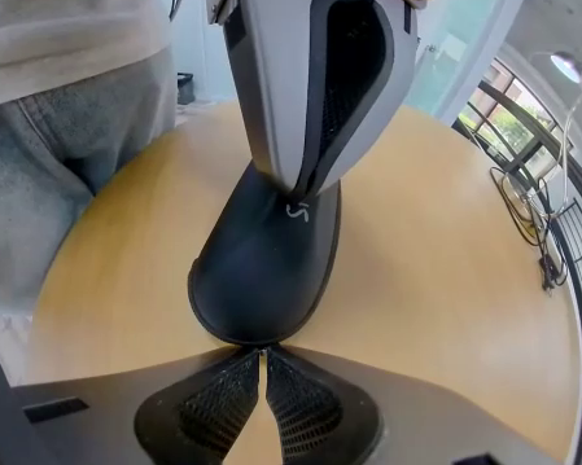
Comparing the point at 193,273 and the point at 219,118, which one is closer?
the point at 193,273

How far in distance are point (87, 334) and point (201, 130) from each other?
0.247m

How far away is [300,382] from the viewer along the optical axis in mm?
71

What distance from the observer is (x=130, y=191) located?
153 millimetres

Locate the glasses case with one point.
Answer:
(267,262)

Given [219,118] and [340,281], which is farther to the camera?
[219,118]

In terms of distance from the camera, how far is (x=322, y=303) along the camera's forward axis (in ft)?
0.434

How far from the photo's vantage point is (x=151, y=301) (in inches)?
4.28

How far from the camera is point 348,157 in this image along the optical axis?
0.282 feet

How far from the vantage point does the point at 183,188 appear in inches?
6.47

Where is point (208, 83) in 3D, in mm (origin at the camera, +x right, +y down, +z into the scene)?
(-655, -1288, 1371)

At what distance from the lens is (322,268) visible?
11.5 centimetres

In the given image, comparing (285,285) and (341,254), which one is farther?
(341,254)

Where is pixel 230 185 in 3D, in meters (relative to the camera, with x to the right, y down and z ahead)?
(-0.056, -0.044, 0.175)

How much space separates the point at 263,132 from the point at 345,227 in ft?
0.407

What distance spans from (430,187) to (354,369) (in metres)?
0.259

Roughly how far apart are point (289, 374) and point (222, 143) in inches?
8.95

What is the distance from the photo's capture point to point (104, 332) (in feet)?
0.291
